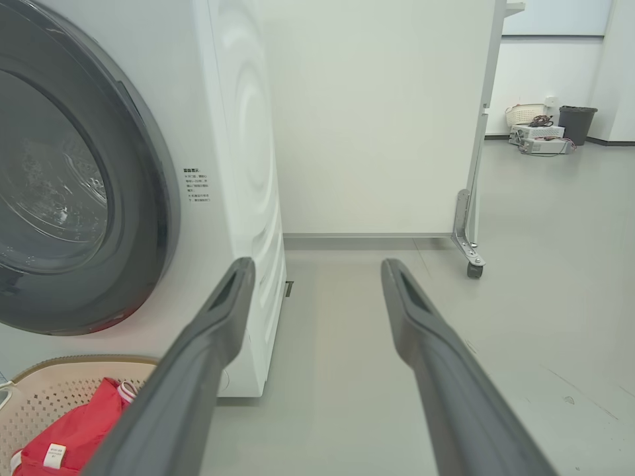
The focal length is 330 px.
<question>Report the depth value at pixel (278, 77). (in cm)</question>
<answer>The depth is 95.6 cm.</answer>
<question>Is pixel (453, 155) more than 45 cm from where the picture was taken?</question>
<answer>Yes.</answer>
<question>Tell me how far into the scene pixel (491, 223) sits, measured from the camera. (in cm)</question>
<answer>Pixel (491, 223) sits about 139.8 cm away.</answer>
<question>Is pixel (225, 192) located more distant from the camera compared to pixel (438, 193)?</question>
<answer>No.</answer>
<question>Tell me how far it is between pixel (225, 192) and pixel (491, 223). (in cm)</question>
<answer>Close to 128.0 cm.</answer>
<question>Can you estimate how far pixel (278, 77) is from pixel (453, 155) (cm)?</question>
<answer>56.8 cm or so.</answer>
